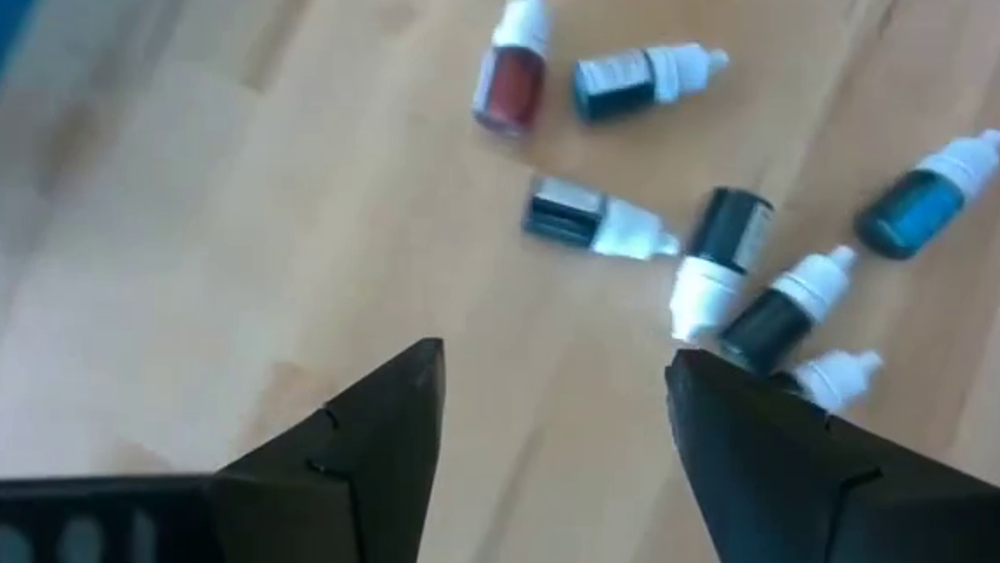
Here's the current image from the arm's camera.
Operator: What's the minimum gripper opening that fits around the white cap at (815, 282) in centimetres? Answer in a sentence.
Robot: The white cap at (815, 282) is roughly 1.5 centimetres across.
